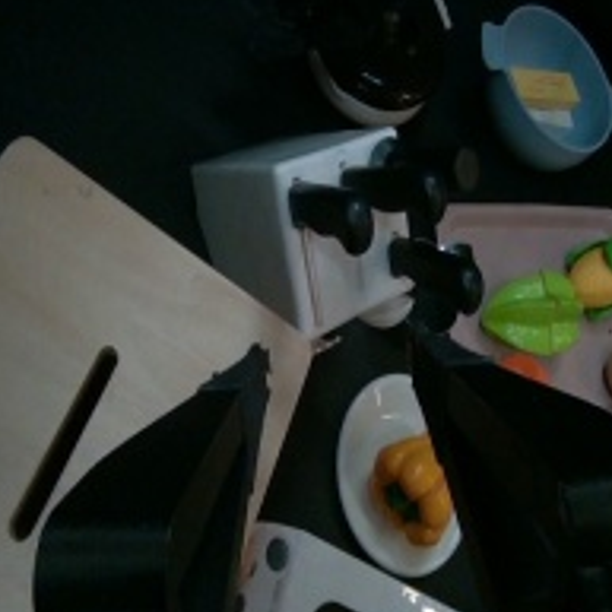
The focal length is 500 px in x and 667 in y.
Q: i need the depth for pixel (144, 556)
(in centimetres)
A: That's 7.1 cm.
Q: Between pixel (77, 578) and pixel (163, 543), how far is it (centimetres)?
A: roughly 1.2 cm
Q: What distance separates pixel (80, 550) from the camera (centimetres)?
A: Its depth is about 7.2 cm.
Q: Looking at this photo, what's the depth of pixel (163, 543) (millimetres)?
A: Estimated at 72 mm.
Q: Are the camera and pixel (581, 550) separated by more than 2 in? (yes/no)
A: yes
